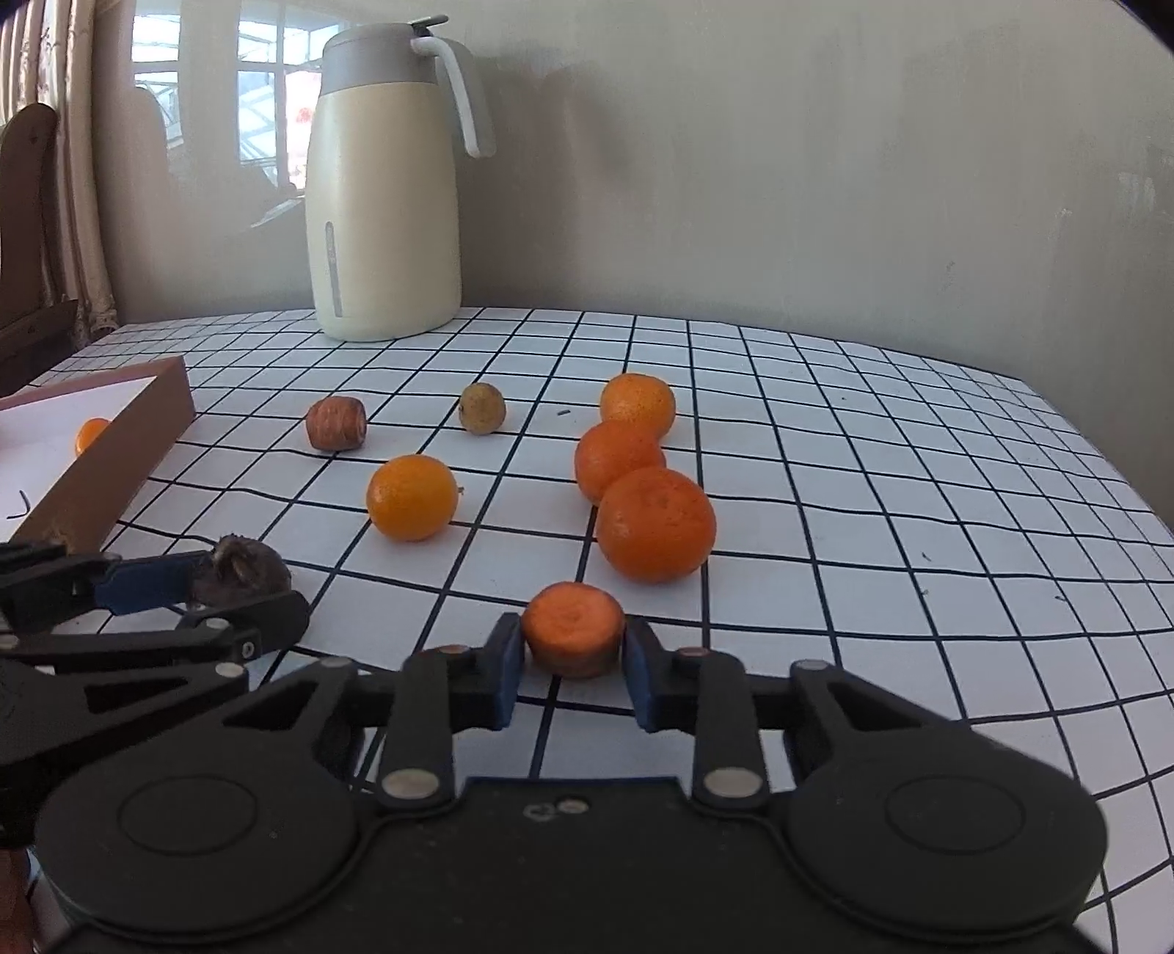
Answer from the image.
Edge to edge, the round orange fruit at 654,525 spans four centimetres.
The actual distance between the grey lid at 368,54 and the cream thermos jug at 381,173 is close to ten centimetres.
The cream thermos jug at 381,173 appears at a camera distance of thirty-four centimetres.
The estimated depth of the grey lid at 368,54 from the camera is twenty-nine centimetres.
